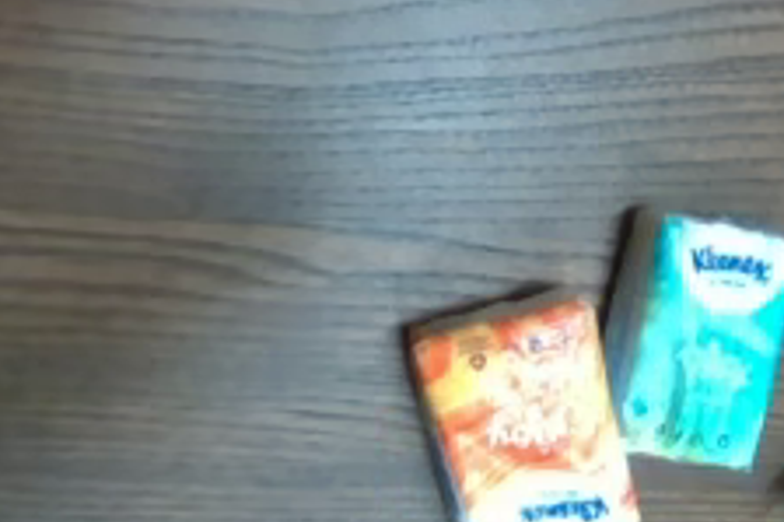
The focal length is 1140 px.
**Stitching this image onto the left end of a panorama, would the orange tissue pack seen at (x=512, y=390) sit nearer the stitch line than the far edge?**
yes

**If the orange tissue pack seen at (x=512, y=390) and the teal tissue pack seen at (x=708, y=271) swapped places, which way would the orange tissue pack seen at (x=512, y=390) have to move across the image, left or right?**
right

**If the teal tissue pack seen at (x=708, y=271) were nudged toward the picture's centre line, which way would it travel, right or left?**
left

